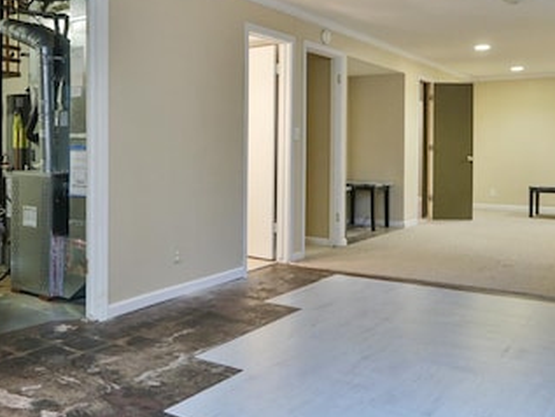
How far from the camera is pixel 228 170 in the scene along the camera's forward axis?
464 cm

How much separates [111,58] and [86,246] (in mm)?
1181

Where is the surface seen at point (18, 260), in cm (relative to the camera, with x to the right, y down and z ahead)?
(-194, 39, 415)

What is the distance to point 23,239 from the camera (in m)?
4.08

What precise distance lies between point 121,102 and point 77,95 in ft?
1.09

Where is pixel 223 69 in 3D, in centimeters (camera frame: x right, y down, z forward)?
(-43, -109, 445)

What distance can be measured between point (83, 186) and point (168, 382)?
1.58 meters

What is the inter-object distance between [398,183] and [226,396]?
6368 millimetres

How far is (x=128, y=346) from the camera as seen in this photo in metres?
3.12

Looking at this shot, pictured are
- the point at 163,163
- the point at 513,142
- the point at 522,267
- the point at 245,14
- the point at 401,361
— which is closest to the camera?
the point at 401,361

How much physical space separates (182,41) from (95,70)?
865mm

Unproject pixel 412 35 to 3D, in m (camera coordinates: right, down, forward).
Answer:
(1.53, -2.02, 6.97)

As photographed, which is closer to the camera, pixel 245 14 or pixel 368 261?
pixel 245 14

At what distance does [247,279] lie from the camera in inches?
191

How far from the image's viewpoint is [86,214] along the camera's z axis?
11.5 feet

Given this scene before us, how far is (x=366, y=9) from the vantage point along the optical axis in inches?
218

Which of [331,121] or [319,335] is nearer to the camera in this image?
[319,335]

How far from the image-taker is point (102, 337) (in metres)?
3.23

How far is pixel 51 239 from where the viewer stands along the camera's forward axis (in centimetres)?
395

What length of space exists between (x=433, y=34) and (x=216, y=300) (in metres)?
4.39

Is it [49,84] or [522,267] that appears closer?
[49,84]

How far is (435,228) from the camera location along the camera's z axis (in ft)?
28.0

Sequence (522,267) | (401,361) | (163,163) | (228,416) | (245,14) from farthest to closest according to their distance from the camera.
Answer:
(522,267)
(245,14)
(163,163)
(401,361)
(228,416)
